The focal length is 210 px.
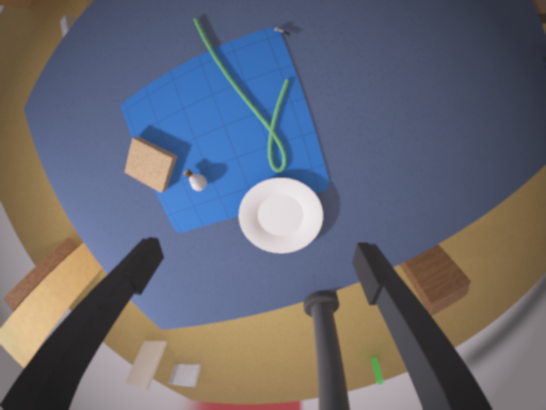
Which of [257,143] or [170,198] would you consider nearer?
[257,143]

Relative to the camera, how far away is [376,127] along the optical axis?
1.074 feet

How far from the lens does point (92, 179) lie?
0.389 metres

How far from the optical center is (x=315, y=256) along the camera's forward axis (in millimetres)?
439

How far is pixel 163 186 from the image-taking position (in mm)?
365

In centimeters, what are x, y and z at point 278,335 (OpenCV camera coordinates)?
(5.8, 128.7, 184.6)

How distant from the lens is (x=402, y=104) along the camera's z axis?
1.000 feet

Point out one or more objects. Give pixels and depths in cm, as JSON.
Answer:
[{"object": "bulb", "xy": [196, 179], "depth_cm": 35.2}, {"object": "box", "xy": [149, 163], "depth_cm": 34.8}, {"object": "plate", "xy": [280, 215], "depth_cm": 39.6}]

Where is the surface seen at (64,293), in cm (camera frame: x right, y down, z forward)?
(-181.8, 76.7, 111.9)

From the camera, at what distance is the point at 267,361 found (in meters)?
2.117

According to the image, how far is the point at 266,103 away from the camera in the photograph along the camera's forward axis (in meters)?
0.321

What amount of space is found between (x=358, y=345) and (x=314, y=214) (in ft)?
7.823

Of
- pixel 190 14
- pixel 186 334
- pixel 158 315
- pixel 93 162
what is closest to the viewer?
pixel 190 14

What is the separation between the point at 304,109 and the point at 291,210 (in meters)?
0.180

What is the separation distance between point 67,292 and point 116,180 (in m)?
1.843

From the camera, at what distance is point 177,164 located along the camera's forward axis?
0.368 meters

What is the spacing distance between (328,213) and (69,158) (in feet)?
2.117

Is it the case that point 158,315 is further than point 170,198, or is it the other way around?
point 158,315
